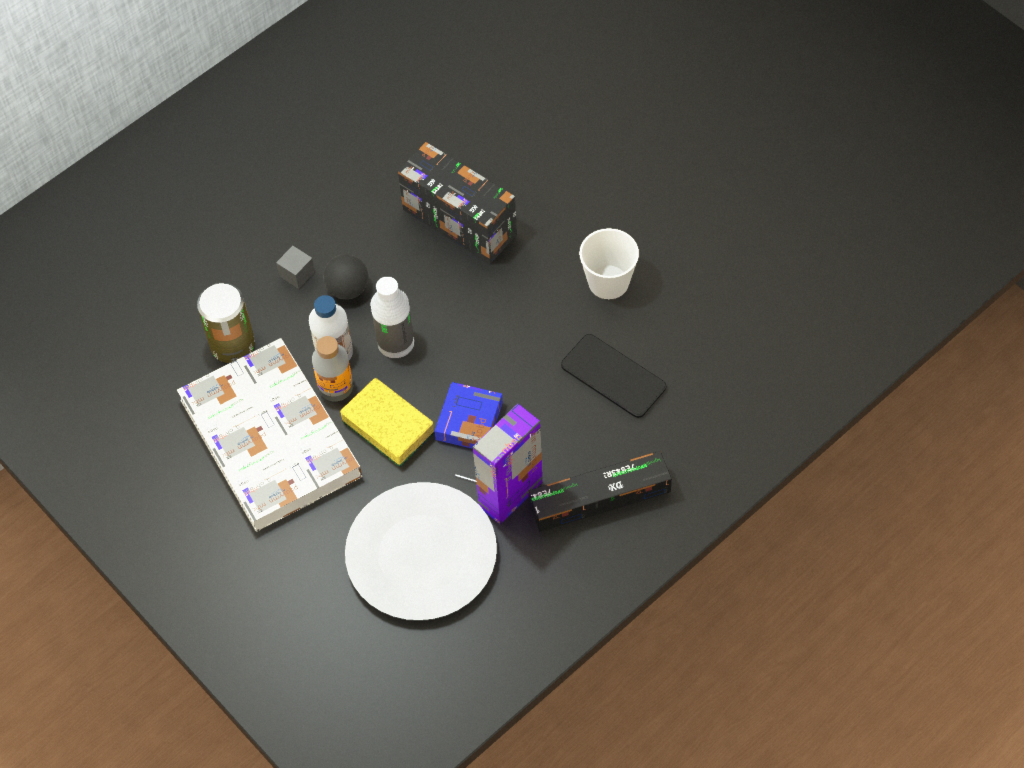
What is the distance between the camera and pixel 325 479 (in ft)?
9.32

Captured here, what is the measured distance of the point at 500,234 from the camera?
302.2 cm

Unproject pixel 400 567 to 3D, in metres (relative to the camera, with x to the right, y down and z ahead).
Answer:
(-0.153, 0.252, 2.802)

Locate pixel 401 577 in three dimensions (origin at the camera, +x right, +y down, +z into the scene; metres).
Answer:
(-0.151, 0.265, 2.794)

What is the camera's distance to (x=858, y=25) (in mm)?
3256

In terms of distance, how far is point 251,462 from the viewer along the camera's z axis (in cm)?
286.0

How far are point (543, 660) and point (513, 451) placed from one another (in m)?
0.28

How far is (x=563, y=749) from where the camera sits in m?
3.30

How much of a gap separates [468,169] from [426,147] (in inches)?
2.97

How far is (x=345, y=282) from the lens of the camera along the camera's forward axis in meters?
2.98

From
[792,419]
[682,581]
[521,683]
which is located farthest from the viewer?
[682,581]

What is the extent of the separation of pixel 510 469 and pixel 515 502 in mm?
106

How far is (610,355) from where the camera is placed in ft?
9.70

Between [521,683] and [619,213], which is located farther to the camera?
[619,213]

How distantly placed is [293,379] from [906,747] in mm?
1171

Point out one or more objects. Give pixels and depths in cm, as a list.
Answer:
- cup (609, 262): 303.3 cm
- box (467, 415): 289.2 cm

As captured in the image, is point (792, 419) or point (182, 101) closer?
point (792, 419)

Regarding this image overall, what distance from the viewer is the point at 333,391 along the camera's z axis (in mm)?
2916
